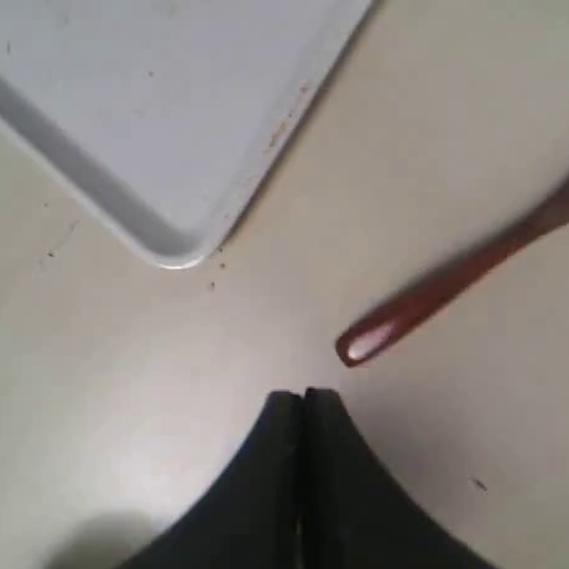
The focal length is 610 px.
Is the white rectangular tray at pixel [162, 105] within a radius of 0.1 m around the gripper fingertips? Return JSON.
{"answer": false}

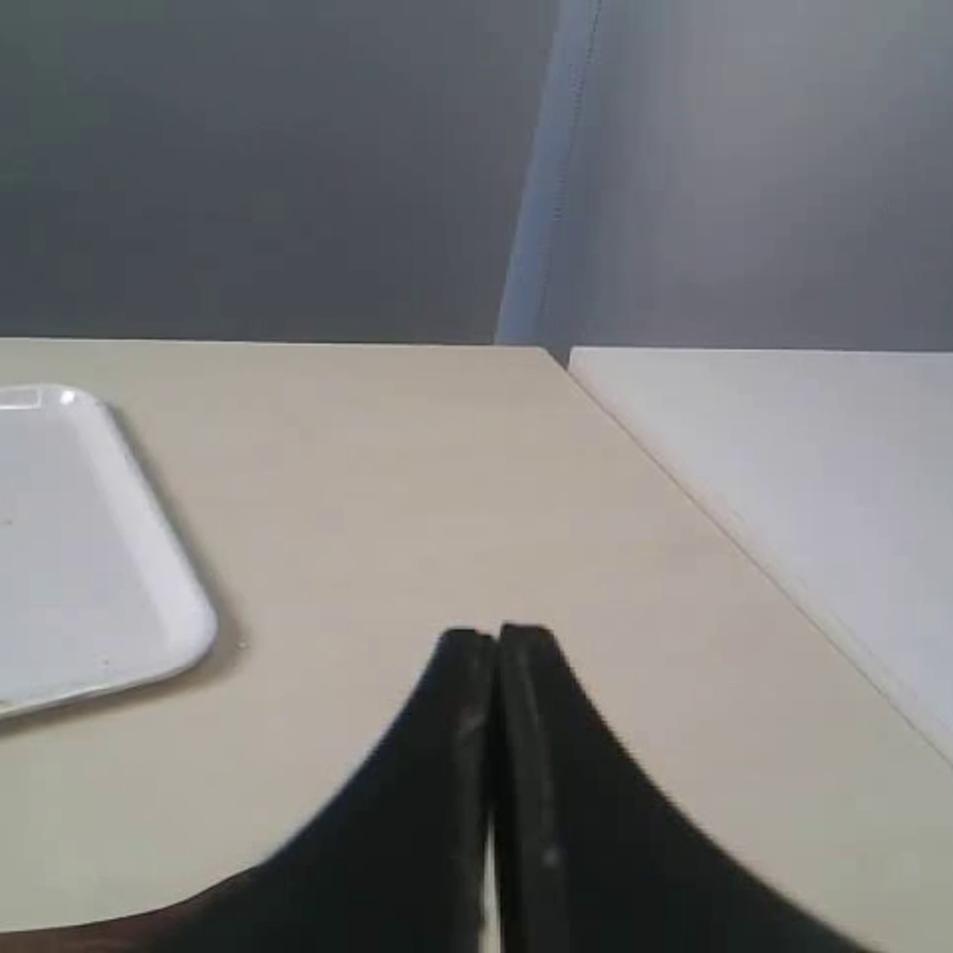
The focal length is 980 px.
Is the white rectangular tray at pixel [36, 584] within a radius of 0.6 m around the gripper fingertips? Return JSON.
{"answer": true}

